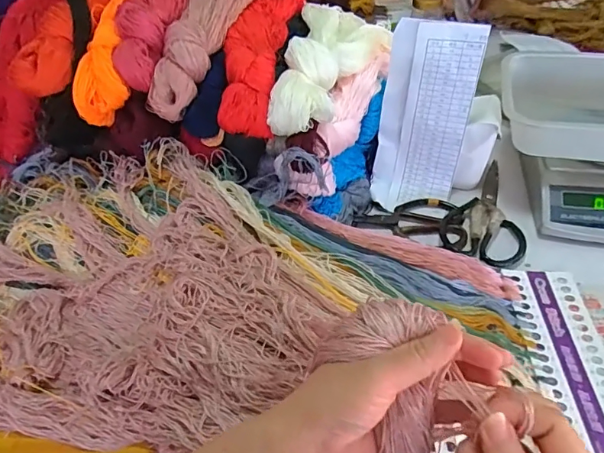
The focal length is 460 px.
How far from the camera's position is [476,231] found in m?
0.639

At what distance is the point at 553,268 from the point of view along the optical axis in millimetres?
602

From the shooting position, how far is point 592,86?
720 millimetres

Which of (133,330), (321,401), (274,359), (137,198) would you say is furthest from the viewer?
(137,198)

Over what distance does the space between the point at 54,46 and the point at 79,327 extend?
36.6cm

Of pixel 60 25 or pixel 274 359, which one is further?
pixel 60 25

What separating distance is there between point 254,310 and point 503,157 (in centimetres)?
47.7

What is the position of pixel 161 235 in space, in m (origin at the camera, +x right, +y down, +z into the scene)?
(-0.181, 0.012, 0.594)

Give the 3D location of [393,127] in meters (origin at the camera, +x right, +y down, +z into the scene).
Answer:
(0.135, -0.146, 0.686)

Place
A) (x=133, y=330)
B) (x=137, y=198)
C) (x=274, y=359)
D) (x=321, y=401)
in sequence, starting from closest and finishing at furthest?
1. (x=321, y=401)
2. (x=274, y=359)
3. (x=133, y=330)
4. (x=137, y=198)

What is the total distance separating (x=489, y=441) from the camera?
26.7 centimetres

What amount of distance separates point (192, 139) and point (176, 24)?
0.493 ft

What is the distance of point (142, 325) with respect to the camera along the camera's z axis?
563 mm

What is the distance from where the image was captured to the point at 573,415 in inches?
18.44

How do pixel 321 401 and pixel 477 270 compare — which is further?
pixel 477 270

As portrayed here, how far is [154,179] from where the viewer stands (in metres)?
0.620

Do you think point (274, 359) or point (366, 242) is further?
point (366, 242)

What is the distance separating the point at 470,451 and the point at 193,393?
11.12 inches

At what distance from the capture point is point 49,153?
2.173 ft

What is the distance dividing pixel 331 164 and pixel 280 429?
439 mm

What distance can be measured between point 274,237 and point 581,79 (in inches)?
21.32

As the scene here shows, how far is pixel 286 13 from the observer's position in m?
0.710

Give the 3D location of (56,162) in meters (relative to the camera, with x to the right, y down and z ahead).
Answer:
(-0.360, -0.094, 0.670)
